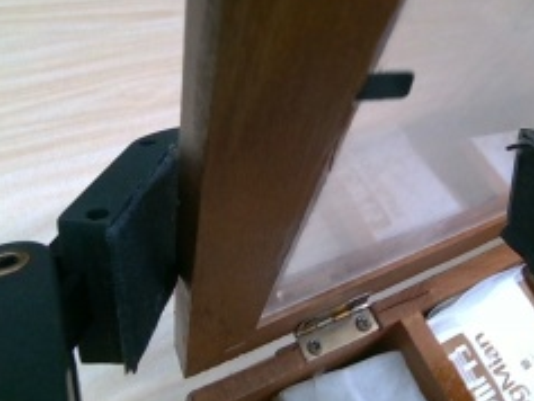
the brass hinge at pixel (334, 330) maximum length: 2.3 cm
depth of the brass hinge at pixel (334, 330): 13.7 cm
